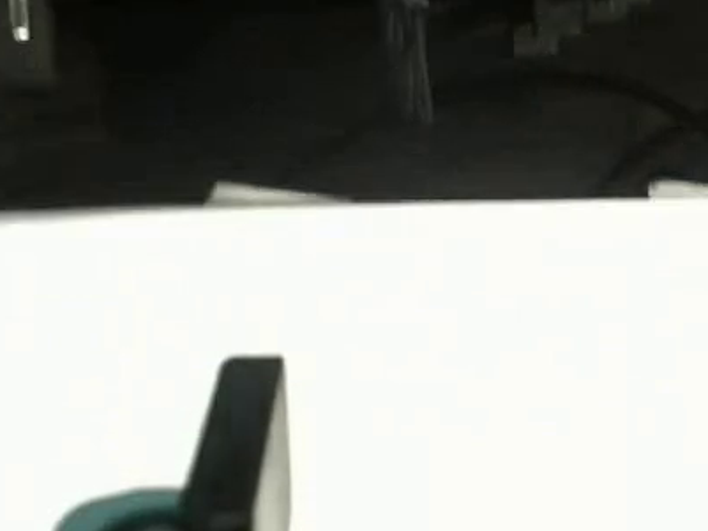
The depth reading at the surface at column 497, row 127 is 1.34 metres.
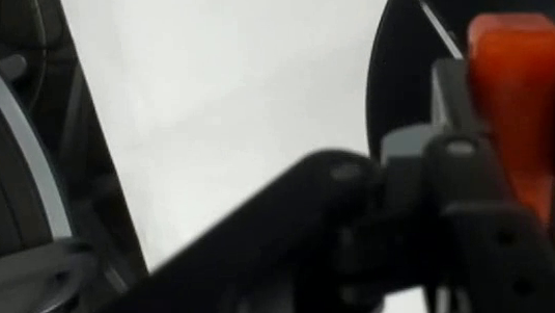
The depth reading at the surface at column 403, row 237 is 0.12 metres.
